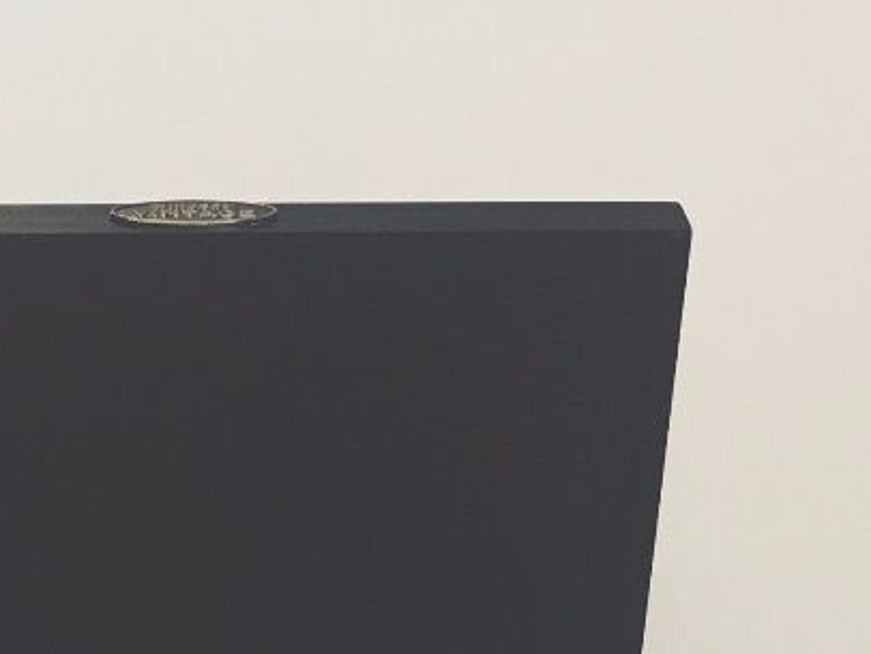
Query: Measure longest side of the metal badge on lid at (194,213).
Result: Roughly 0.06 meters.
